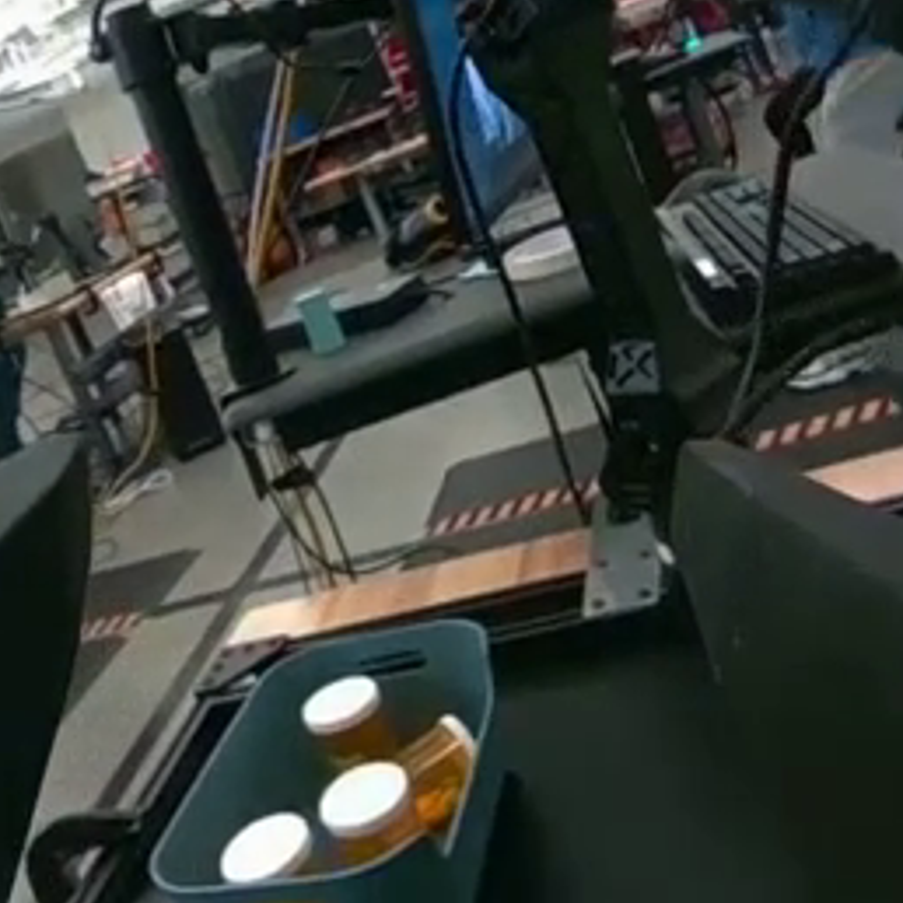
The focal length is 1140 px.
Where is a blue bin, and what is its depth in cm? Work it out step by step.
Pixel: (264, 771)
Opposite edges: (208, 763), (502, 763)
Apparent size = 502 - 208 = 294 px
Real size ≈ 15.9 cm
Distance = focal length * real size / apparent size = 1140 * 15.9 / 294 = 61.7 cm
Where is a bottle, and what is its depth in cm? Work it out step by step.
Pixel: (365, 806)
Opposite edges: (326, 830), (409, 793)
Apparent size = sqrt((409 - 326)^2 + (830 - 793)^2) = 91 px
Real size ≈ 4.2 cm
Distance = focal length * real size / apparent size = 1140 * 4.2 / 91 = 52.6 cm
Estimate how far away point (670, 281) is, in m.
0.667
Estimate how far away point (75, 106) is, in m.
5.223
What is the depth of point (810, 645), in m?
0.083
